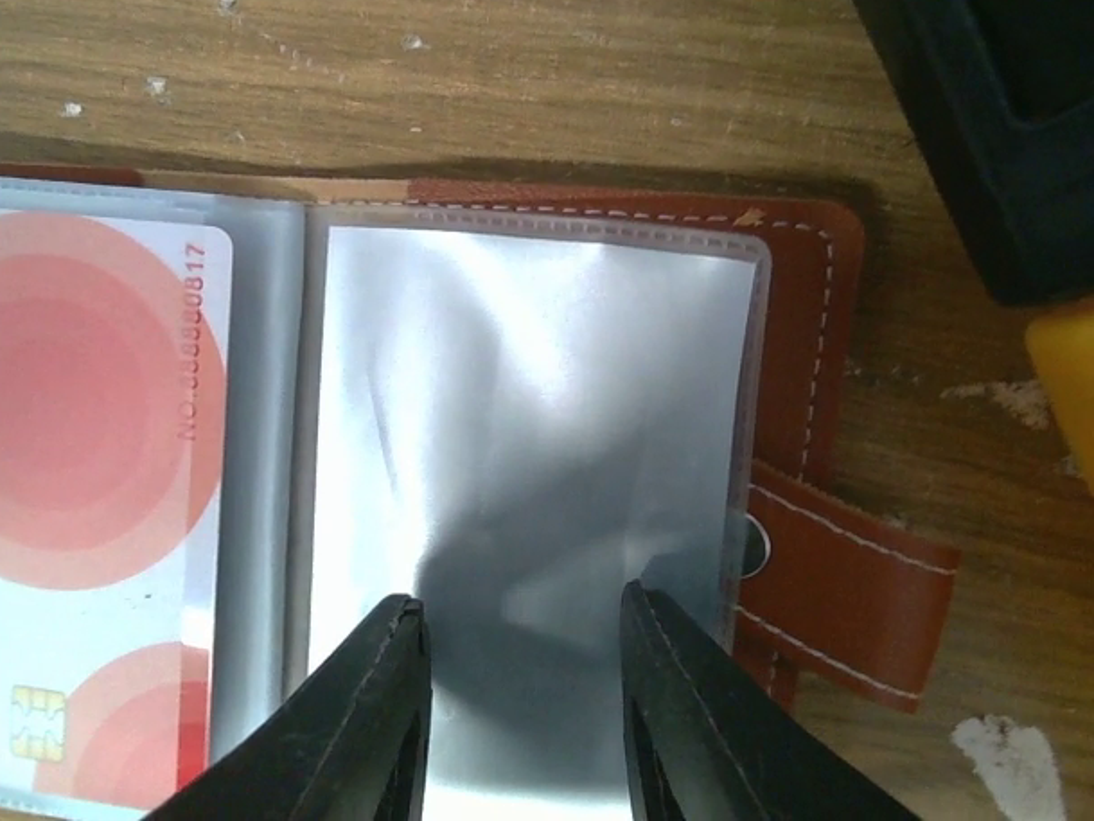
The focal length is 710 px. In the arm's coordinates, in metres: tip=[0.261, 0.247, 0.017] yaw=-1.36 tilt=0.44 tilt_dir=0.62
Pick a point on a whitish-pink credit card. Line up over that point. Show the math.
Whitish-pink credit card: at (85, 326)
Going straight down, the gripper lands at: (525, 634)
Offset right in the image ≈ -0.060 m
Offset up in the image ≈ 0.044 m
Image right, in the arm's axes = (cos(yaw), sin(yaw)) = (cos(-1.36), sin(-1.36)) = (0.209, -0.978)
Image up, in the arm's axes = (-sin(yaw), cos(yaw)) = (0.978, 0.209)
Move = offset right · image right + offset up · image up = -0.060 · (0.209, -0.978) + 0.044 · (0.978, 0.209) = (0.030, 0.068) m
New position = tip + move = (0.261, 0.247) + (0.030, 0.068) = (0.291, 0.315) m
Distance to move = √(0.030² + 0.068²) = 0.074 m
Lined up before the move (within 0.02 m)? 0.074 ≥ 0.02, so no
